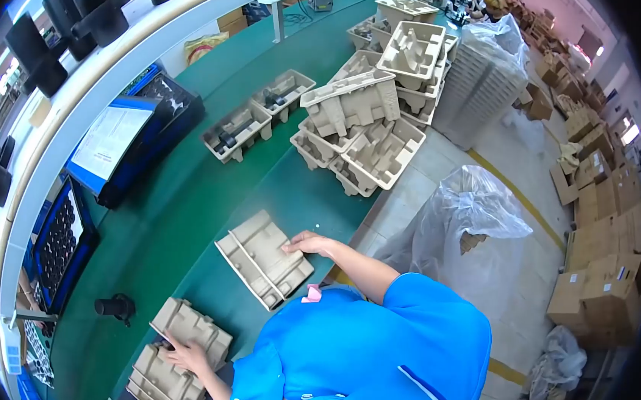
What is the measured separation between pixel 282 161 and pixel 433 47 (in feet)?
1.989

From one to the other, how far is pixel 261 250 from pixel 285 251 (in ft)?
0.201

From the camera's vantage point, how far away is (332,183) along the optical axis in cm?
75.1

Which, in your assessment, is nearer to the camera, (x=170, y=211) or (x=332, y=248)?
(x=332, y=248)

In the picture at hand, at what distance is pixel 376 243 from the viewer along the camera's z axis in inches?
55.57

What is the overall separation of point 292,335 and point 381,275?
229mm

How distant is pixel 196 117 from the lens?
82.2cm

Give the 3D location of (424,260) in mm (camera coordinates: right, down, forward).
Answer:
(400, 227, 804)

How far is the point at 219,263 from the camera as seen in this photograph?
26.18 inches

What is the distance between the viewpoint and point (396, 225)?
148.2 cm

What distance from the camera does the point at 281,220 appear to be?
75.1cm

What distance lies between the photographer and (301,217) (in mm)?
743

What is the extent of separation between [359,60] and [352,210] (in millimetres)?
552

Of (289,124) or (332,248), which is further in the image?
(289,124)

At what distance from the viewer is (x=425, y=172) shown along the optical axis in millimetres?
1660

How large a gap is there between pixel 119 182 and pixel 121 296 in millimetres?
419

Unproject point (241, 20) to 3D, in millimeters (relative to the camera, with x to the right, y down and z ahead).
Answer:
(-760, -1817, 1711)

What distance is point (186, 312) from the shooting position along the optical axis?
1.649ft

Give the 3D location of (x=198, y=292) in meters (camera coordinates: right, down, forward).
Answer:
(-0.375, 0.288, 0.606)

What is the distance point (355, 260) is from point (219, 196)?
55.0cm
